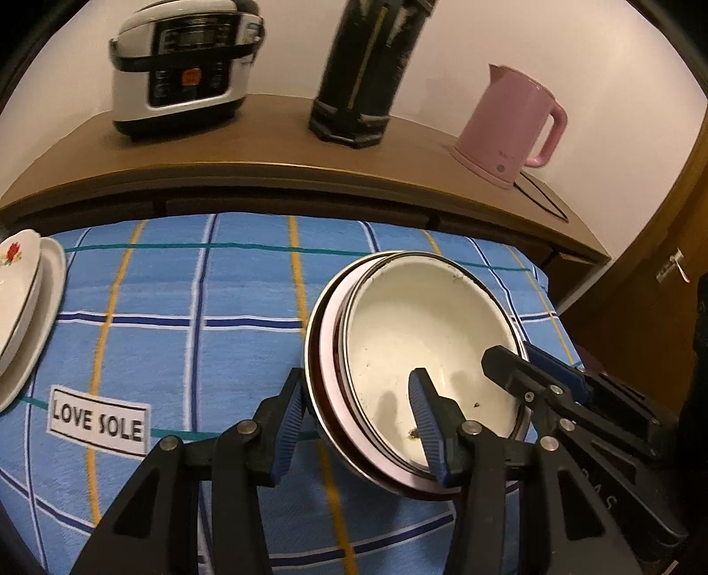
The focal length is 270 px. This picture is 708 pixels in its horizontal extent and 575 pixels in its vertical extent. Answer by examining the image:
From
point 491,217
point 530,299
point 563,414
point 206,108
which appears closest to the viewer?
point 563,414

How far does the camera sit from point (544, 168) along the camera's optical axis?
71.5 cm

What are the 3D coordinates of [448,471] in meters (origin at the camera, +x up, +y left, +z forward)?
(-0.047, -0.026, 0.064)

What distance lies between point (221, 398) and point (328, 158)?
0.266 m

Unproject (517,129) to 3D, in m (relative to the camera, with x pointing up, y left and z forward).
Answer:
(0.312, -0.285, 0.346)

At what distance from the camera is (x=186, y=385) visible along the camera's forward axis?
14.3 cm

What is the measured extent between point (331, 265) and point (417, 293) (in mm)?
108

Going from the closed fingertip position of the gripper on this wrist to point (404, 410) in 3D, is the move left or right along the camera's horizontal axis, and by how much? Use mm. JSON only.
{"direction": "right", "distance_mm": 27}

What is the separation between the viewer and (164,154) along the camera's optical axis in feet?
0.694

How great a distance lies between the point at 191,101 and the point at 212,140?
0.063 metres

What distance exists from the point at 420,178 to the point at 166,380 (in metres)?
0.342

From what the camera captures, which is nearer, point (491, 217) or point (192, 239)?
point (192, 239)

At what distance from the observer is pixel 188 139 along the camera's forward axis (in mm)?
241

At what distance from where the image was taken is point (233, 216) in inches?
9.53

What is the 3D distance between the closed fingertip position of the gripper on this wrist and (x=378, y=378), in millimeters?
21

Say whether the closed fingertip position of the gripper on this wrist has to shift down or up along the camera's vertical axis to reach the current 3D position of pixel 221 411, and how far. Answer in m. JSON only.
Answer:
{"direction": "down", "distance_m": 0.030}

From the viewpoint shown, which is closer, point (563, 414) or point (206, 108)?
point (563, 414)

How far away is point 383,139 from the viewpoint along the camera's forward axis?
0.384 meters

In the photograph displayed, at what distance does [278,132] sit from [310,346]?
1.073ft

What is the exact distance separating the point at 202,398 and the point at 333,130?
332 mm

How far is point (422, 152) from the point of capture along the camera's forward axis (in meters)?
0.399

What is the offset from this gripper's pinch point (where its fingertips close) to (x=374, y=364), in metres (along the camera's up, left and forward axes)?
(0.002, -0.010, 0.018)

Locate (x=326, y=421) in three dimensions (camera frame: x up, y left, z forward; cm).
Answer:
(-4.0, 1.0, 8.8)

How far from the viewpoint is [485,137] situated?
0.380 m

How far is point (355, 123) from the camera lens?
0.290 meters

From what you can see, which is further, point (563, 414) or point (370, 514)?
point (370, 514)

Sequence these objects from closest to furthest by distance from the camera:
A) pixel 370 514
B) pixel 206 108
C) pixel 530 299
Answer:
pixel 370 514, pixel 206 108, pixel 530 299
